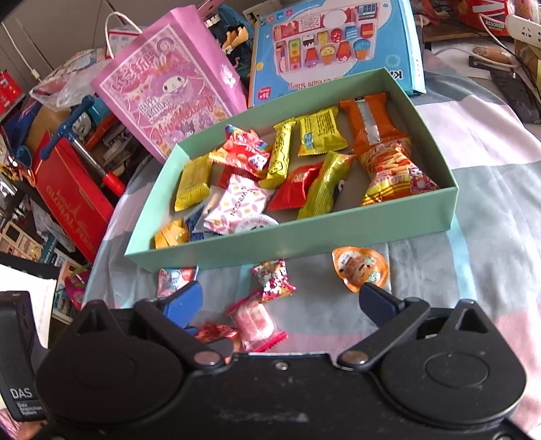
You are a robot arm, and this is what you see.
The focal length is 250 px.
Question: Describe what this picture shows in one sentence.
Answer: A robot gripper is above a cloth-covered table with a green box of colourful wrapped snacks, a few loose snacks in front of it, and a pink gift bag and a blue box behind it.

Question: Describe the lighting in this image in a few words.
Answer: Bright and fairly even

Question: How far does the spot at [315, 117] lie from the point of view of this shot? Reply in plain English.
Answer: Its depth is about 34.2 centimetres.

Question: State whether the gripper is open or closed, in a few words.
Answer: Open, jaws apart

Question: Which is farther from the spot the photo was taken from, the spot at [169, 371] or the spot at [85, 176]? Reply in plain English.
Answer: The spot at [85, 176] is more distant.

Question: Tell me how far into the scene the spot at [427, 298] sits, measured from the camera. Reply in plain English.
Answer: It's roughly 17.4 centimetres from the lens.

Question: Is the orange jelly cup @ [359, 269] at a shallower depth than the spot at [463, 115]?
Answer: Yes.

